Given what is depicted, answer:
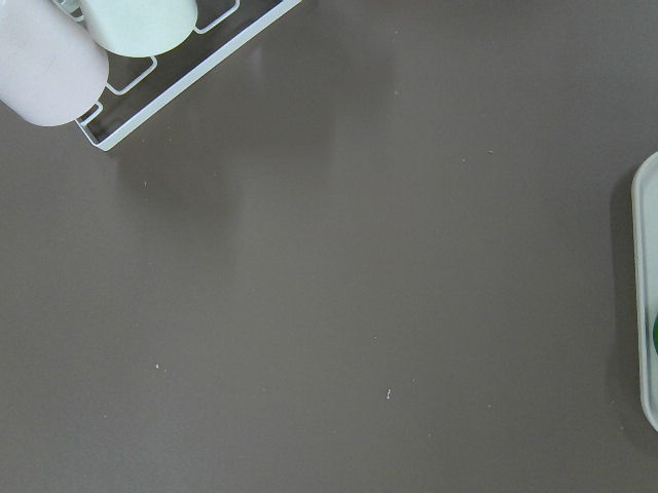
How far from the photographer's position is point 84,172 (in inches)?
16.21

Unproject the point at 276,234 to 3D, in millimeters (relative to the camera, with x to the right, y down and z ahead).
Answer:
(-44, -12, 390)

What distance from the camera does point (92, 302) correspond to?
0.399 m

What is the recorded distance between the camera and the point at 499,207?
1.231 feet

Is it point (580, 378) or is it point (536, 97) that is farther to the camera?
point (536, 97)

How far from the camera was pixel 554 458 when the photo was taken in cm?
35.3

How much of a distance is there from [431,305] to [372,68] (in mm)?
200

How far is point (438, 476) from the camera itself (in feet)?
1.178

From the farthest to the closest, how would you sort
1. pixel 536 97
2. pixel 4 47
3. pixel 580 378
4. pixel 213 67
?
pixel 213 67, pixel 536 97, pixel 580 378, pixel 4 47

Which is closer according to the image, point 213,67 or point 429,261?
point 429,261

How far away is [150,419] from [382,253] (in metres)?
0.229

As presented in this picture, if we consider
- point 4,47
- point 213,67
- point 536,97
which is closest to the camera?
point 4,47

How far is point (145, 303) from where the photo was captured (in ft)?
1.295

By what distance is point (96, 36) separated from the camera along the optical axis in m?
0.319

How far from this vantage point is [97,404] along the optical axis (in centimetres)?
39.0

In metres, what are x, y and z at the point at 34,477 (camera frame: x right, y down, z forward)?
(-0.241, 0.187, 0.388)

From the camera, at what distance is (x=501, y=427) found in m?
0.358

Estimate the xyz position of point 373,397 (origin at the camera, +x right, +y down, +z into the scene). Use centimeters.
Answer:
(3.4, 11.5, 36.9)

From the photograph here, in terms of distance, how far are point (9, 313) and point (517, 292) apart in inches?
16.49

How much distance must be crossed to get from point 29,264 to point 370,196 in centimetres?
29.6

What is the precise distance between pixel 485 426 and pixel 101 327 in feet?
1.038

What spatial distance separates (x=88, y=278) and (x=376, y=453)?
0.274 metres

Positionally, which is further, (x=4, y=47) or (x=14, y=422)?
(x=14, y=422)
